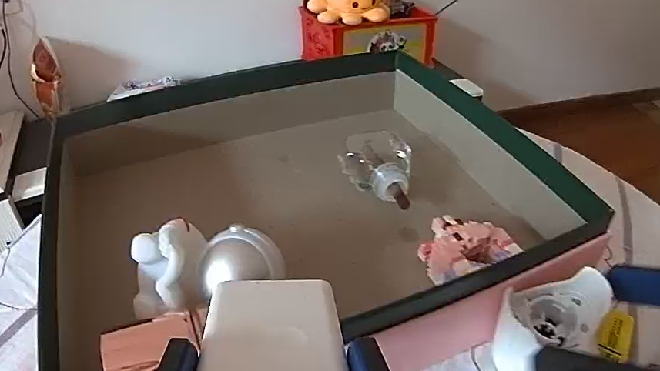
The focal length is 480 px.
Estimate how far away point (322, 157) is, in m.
0.349
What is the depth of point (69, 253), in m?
0.259
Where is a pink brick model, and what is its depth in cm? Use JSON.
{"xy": [468, 246], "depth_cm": 23.7}
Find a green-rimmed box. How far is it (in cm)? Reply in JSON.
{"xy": [503, 127], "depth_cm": 27.7}
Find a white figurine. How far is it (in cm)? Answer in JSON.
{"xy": [164, 269], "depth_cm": 21.6}
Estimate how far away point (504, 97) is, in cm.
171.5
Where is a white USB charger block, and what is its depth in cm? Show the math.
Pixel: (272, 346)
Edges: (200, 360), (346, 360)
Apparent size = 346 - 200 = 146 px
True size ≈ 3.4 cm
Distance from the camera = focal length * true size / apparent size = 480 * 3.4 / 146 = 11.2 cm
